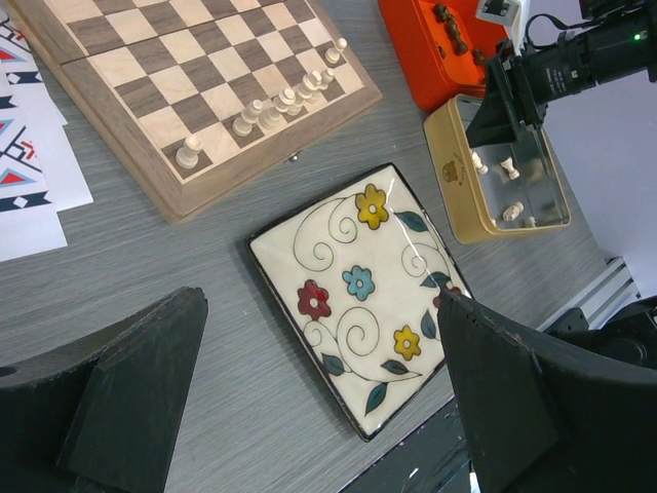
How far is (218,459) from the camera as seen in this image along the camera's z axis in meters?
0.305

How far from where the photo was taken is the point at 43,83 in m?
0.311

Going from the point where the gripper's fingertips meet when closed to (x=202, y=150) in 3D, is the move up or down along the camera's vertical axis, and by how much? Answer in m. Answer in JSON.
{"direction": "up", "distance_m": 0.101}

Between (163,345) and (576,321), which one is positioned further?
(576,321)

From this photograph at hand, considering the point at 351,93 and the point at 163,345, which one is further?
the point at 351,93

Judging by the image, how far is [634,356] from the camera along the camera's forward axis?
0.424 m

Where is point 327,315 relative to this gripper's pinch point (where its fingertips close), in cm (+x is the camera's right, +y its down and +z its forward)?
(0.2, 4.4, 22.3)

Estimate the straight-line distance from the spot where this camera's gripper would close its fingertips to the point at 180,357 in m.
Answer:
0.052

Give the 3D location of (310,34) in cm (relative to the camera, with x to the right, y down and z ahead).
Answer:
(-2.1, -23.5, 43.9)

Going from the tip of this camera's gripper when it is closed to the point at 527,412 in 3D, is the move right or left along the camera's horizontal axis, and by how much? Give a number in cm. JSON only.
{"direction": "right", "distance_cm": 4.6}

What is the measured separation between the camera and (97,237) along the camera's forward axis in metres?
0.303

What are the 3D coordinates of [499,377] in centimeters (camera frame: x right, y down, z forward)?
(4.2, 3.2, 9.9)

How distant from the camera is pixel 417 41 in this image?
0.515 m

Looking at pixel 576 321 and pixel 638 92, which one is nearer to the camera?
pixel 576 321

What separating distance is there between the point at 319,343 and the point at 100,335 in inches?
10.57

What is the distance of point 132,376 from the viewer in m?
0.094

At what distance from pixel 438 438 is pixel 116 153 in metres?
0.404

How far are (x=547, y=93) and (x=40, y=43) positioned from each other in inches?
18.58

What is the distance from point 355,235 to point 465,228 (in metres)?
0.161

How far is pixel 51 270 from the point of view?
0.928 feet

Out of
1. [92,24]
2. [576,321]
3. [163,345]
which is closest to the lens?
[163,345]

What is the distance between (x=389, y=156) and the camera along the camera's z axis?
48.7 cm

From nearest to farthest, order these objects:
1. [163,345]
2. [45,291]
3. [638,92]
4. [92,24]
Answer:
[163,345], [45,291], [92,24], [638,92]

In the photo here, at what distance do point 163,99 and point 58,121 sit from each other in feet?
0.265

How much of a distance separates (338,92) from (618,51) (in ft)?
0.898

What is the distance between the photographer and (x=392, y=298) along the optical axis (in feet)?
1.373

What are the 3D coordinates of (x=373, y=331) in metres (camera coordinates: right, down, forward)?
(0.043, 0.081, 0.394)
